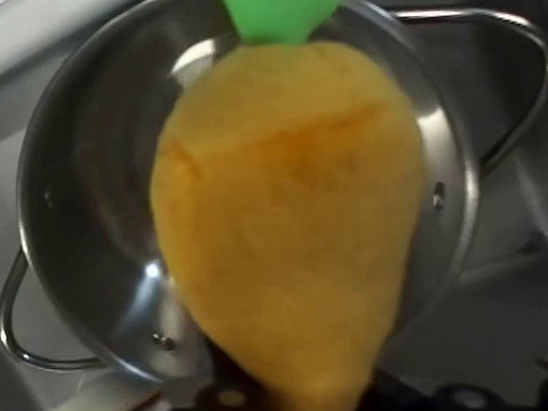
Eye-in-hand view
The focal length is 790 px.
1. Need the camera-distance difference: the pot located at column 106, row 137 minus the carrot plush located at column 289, row 213. (Unit: centimeters)
11.4
2. Need the camera-distance difference: the point at column 465, row 133 minus the point at column 333, row 209. (Unit: centimeters)
8.5
3. Need the camera-distance difference: the point at column 107, row 252 minus the point at column 118, row 31. (Unit: centimeters)
4.6
